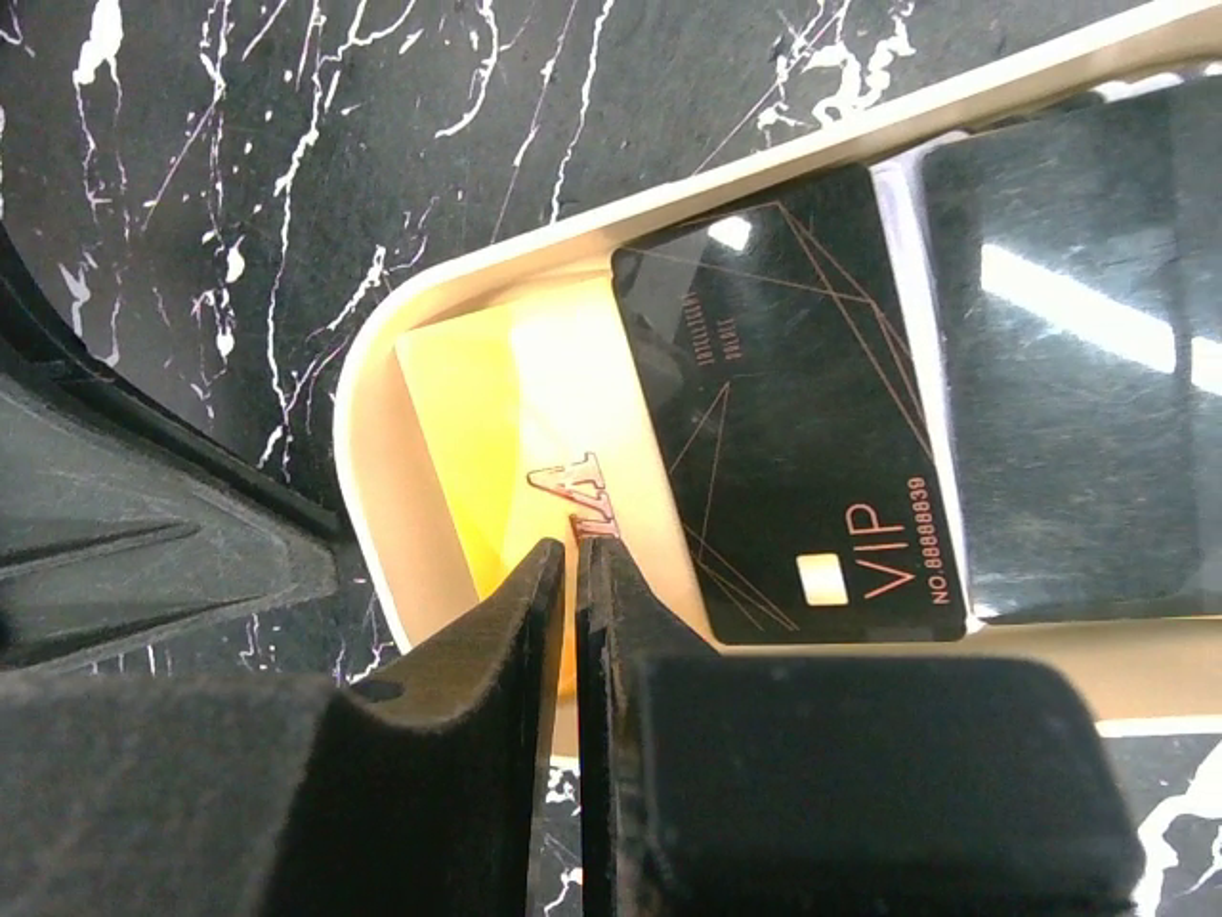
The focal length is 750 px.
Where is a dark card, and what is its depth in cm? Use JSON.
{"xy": [760, 314], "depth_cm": 13.9}
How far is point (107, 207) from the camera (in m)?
0.211
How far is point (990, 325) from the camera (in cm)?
12.8
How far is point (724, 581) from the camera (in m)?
0.157
